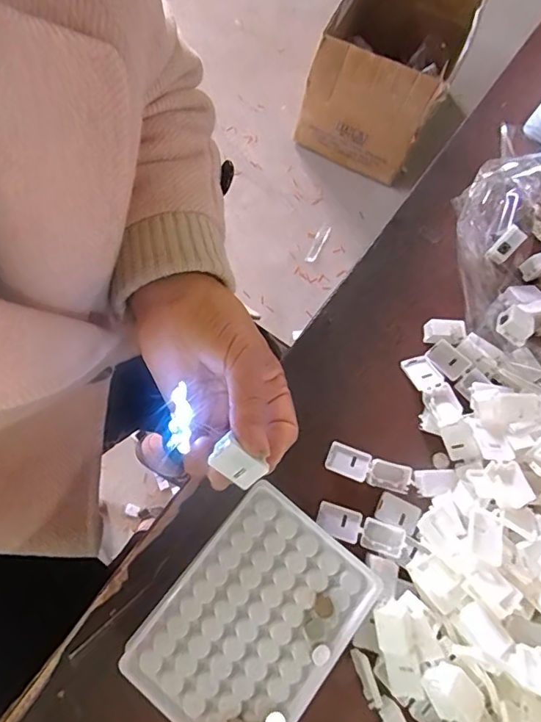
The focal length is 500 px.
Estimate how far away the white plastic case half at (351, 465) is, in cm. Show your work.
Edge pixels: (327, 453), (369, 470)
Real span ≈ 3.1 cm
Apparent span = √((369 - 327)² + (470 - 453)²) = 45 px
Depth = focal length · real span / apparent span = 500 · 3.1 / 45 = 34.4 cm
